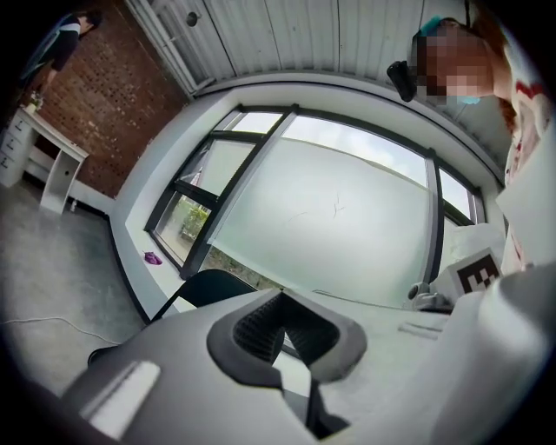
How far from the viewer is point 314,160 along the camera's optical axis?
1.046 meters

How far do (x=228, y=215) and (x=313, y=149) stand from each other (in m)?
0.955

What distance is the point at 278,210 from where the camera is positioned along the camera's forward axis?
97.7cm

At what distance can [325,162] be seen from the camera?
3.336ft

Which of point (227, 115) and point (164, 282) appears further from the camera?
point (227, 115)

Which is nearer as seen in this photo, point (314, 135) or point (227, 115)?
point (314, 135)

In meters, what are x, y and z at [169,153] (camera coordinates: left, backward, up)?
(1.180, -1.067, 0.763)

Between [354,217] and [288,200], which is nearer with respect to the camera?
[354,217]

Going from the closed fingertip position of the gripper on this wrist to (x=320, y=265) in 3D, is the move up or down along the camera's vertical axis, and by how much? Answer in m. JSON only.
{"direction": "down", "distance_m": 0.218}

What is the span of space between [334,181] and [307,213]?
0.351 m

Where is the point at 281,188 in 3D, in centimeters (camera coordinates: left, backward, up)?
(-2.2, -102.8, 28.7)

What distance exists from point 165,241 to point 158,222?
0.245 m

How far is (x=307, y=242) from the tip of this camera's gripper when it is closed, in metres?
0.783

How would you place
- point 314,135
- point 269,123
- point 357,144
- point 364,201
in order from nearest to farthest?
point 364,201
point 357,144
point 314,135
point 269,123

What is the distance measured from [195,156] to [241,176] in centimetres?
87.1

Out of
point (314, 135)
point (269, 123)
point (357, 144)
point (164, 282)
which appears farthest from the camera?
point (269, 123)

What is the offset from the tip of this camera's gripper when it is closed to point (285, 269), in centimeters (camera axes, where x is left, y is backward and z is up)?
(-3.3, -73.5, -25.4)

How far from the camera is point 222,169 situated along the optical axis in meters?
1.296

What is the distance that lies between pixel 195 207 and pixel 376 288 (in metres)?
1.770

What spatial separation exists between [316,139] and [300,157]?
305mm

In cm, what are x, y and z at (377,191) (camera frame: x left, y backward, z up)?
(-76.1, -86.1, 25.1)

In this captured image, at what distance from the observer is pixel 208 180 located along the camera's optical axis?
130.2cm

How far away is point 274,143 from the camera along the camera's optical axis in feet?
3.907

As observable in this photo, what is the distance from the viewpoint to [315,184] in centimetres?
97.6

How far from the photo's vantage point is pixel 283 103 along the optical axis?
1.278 m

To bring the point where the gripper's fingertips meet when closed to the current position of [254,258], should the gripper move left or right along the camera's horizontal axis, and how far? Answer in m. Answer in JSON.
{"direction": "left", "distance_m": 0.180}

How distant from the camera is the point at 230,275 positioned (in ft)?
1.585
